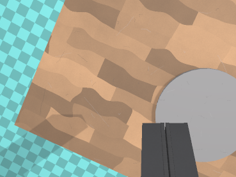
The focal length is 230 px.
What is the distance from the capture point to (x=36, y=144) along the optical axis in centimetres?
26.1

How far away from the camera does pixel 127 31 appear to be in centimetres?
21.7

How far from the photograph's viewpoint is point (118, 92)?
23.3 centimetres

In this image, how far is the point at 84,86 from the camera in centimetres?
23.7

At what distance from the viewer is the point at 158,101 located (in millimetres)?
225

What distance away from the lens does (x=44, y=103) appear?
248mm

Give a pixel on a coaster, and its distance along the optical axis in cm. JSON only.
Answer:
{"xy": [208, 111], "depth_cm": 22.0}

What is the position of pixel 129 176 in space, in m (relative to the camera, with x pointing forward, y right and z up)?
(0.255, 0.013, -0.091)

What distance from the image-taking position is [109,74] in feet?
0.755

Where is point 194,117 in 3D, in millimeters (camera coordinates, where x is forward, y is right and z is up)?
(224, 74, -28)

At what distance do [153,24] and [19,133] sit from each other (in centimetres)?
17.7

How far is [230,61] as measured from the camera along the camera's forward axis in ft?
0.685
